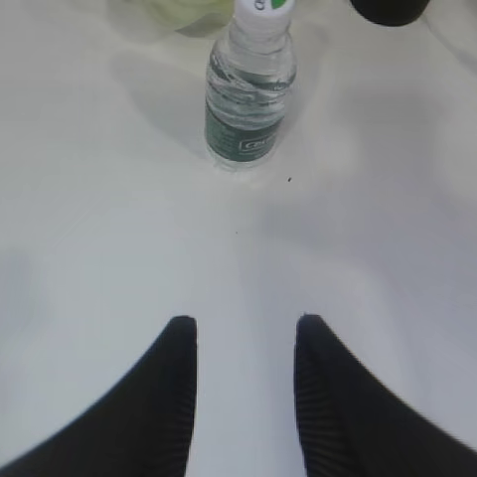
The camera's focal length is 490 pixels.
Still short of the bottle located at x=251, y=69 after the jaws advance 10 inches straight ahead?
no
Does the hand's line of travel pass the bottle located at x=251, y=69 at a distance of 1 inch or less?
no
